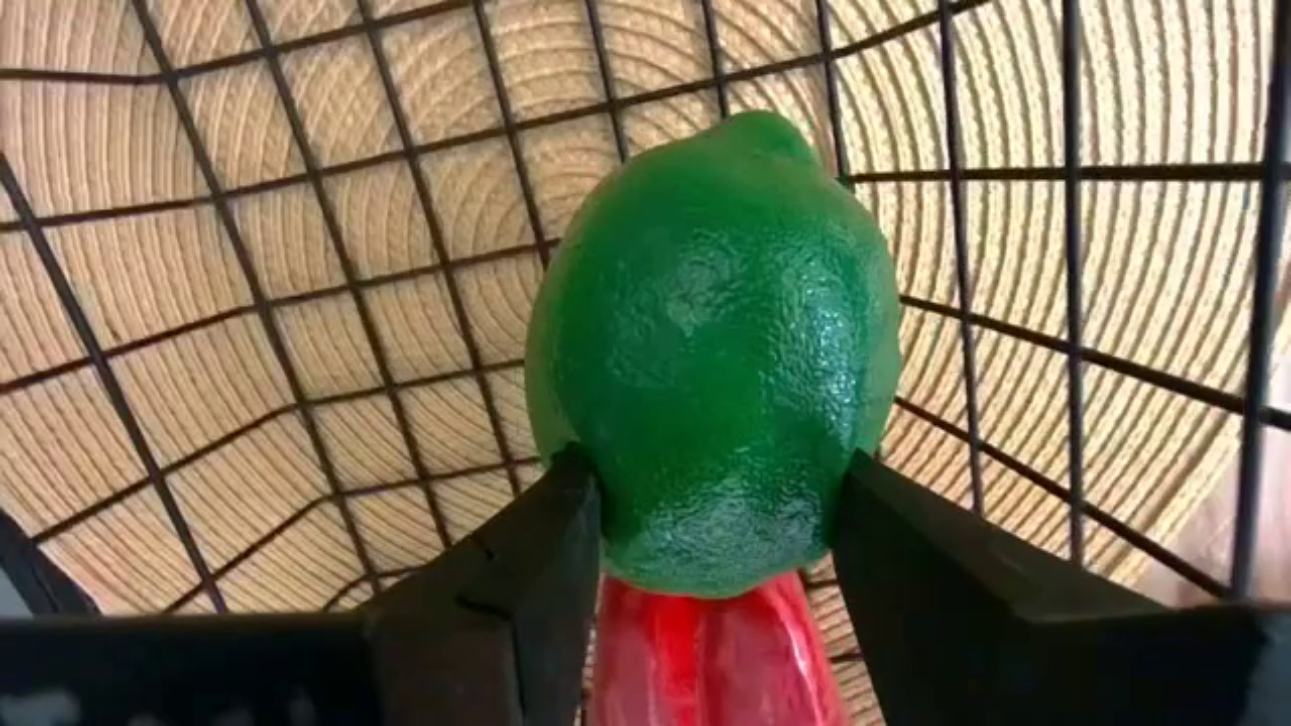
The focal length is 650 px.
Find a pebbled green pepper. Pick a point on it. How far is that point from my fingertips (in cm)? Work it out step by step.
Where the fingertips would meet: pixel (721, 475), depth: about 10.9 cm
Pebbled green pepper: pixel (711, 353), depth: about 9.0 cm
Ahead = object depth - fingertip depth = 9.0 - 10.9 = -1.9 cm
Right of the fingertips: about -0.3 cm
Down from the fingertips: about -2.0 cm
Straight-line distance = sqrt(ahead^2 + right^2 + down^2) = sqrt((-1.9)^2 + (-0.3)^2 + (-2.0)^2) = 2.8 cm
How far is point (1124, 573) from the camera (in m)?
0.19
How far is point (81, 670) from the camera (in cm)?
3.5
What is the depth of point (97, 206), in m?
0.17
